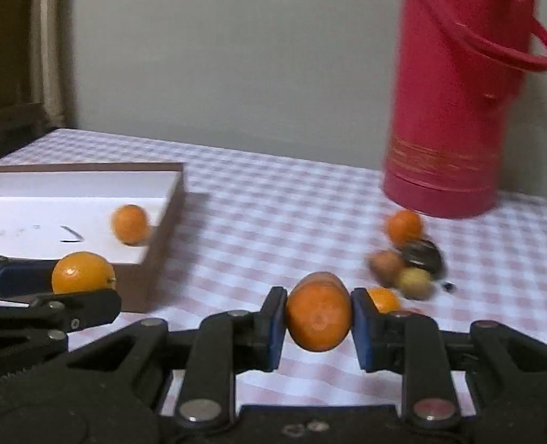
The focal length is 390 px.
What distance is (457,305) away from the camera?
0.298 metres

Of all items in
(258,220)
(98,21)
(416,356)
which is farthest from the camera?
(98,21)

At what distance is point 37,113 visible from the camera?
0.729m

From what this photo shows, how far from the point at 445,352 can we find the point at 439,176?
385mm

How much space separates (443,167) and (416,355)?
0.385 meters

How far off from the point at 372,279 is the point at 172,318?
17.1 cm

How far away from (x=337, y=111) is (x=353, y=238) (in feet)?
0.871

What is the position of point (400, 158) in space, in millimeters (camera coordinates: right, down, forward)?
(150, -75, 451)

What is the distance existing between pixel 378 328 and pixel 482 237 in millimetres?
357

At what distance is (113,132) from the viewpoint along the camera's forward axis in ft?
2.567

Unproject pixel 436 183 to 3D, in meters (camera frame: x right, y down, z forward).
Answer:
(0.186, -0.043, 0.425)

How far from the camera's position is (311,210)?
45.4 centimetres

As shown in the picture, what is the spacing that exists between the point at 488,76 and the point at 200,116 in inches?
19.20

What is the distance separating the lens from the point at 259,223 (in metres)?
0.425

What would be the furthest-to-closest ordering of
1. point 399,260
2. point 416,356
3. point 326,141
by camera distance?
1. point 326,141
2. point 399,260
3. point 416,356

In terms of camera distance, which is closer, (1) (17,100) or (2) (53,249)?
(2) (53,249)

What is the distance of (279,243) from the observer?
0.390m

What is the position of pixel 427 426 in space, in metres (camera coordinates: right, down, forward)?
(0.023, 0.032, 0.053)

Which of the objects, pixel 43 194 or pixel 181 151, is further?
pixel 181 151

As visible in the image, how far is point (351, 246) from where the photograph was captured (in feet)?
1.259

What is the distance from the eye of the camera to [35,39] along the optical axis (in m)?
0.692

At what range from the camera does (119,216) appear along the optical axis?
1.208ft
